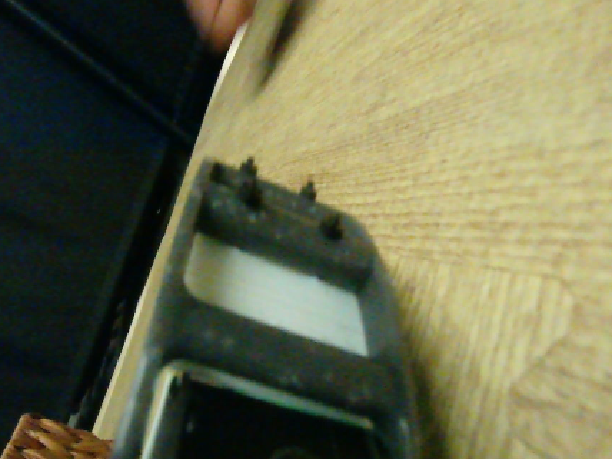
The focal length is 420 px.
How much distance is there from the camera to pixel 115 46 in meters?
0.73

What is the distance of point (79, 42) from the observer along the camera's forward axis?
0.70 metres

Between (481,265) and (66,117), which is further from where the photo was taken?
(66,117)

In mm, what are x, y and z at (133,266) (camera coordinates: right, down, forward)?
(-337, 71, 785)

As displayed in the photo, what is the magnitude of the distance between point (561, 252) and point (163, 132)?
823mm

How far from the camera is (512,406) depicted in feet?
0.23

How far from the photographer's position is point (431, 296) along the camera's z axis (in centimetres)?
9.4

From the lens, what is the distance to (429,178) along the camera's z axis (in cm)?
10.7

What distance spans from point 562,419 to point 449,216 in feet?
0.14

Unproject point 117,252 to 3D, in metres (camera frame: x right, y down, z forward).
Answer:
(-0.362, 0.043, 0.770)

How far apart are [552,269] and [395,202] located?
0.149 ft

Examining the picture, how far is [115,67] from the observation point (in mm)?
739

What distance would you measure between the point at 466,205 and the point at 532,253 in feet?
0.06

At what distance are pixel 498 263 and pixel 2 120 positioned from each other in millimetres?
809

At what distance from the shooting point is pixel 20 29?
65.8cm

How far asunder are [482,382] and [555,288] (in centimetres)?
1.9

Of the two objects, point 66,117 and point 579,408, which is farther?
point 66,117

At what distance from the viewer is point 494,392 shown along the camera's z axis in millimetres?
75

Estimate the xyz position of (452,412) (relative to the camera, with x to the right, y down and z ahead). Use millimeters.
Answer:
(24, 31, 80)

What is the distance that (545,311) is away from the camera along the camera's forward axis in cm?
7.2
